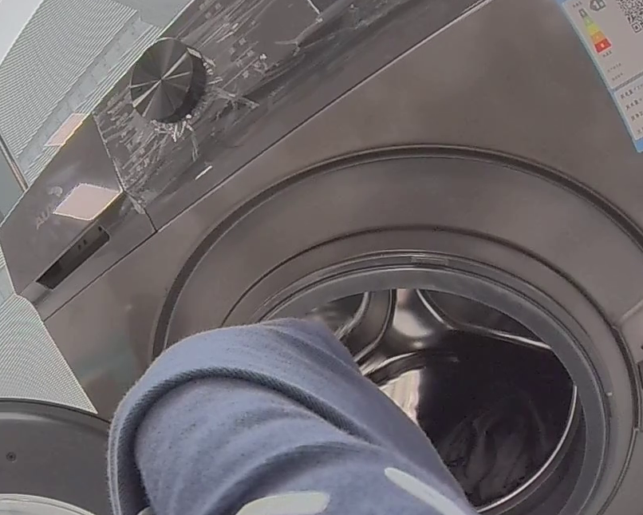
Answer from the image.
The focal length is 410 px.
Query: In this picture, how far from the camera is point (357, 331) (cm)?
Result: ~60.7cm
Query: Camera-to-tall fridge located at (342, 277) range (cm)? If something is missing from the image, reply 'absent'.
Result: absent
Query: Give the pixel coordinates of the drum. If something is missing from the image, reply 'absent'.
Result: (518, 428)
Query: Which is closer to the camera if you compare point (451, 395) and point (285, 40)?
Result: Point (285, 40)
